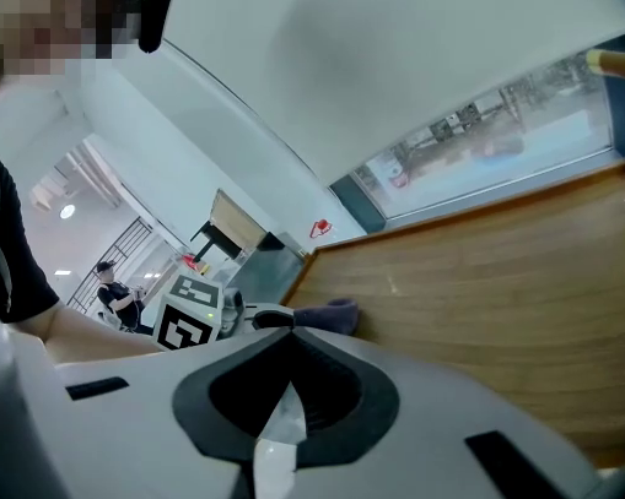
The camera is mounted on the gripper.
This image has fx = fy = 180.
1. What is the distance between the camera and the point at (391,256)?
31.8 cm, roughly.
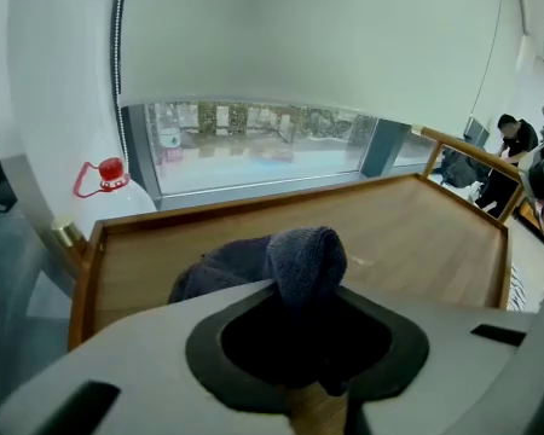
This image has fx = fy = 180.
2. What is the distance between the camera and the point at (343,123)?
68.1 cm, roughly.
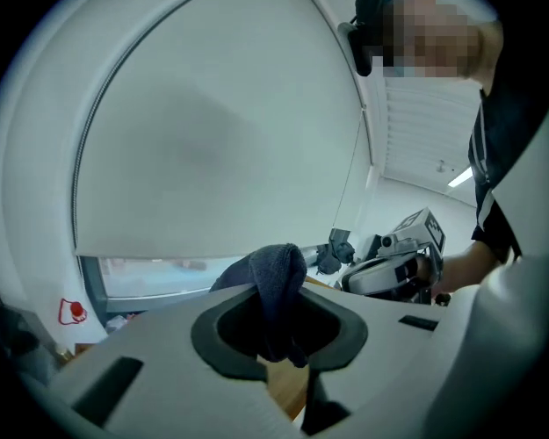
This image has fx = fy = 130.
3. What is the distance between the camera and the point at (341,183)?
125.6 cm, roughly.
